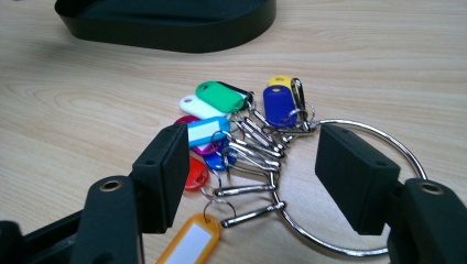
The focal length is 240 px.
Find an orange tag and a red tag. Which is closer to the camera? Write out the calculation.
Orange tag: pixel (189, 248), depth ≈ 12.4 cm
Red tag: pixel (198, 176), depth ≈ 14.9 cm
Compare the depths: 12.4 < 14.9
Answer: orange tag
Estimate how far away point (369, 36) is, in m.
0.228
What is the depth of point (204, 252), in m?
0.122
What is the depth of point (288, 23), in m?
0.261
